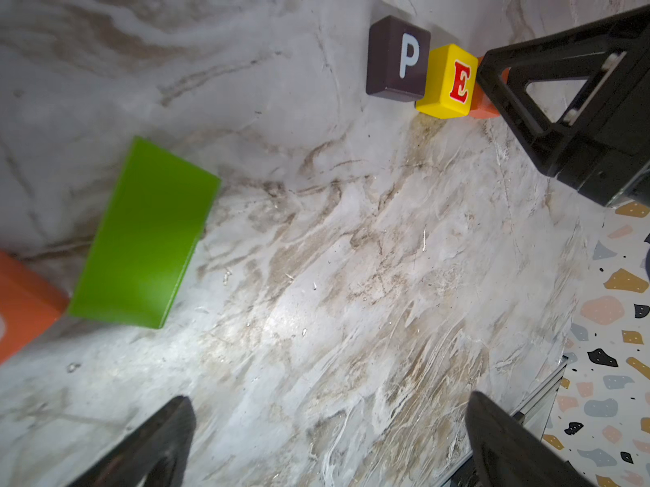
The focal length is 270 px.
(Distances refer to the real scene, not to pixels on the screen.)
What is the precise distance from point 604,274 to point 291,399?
0.621 meters

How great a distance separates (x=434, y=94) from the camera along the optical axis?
0.497 ft

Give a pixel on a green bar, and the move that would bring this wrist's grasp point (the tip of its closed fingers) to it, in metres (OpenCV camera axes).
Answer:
(146, 236), offset (-0.064, -0.055, 0.002)

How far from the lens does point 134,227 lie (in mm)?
93

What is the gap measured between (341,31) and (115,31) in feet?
0.301

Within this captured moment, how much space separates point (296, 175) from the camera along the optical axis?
13.8cm

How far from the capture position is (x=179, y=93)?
105 mm

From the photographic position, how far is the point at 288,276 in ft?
0.486

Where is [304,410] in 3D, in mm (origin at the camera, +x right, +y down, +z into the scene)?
(-13, 104, 179)

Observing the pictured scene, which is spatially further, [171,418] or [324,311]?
[324,311]

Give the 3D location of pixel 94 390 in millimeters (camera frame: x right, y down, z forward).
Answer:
(-94, 56, 111)

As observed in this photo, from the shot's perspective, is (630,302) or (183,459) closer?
(183,459)

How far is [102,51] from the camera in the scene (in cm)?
9.1

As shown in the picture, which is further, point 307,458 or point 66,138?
point 307,458

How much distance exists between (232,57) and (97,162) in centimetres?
6.2

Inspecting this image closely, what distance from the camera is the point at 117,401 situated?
0.384 feet

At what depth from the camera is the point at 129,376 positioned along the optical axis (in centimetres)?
11.7

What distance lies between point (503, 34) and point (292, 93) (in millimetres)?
176
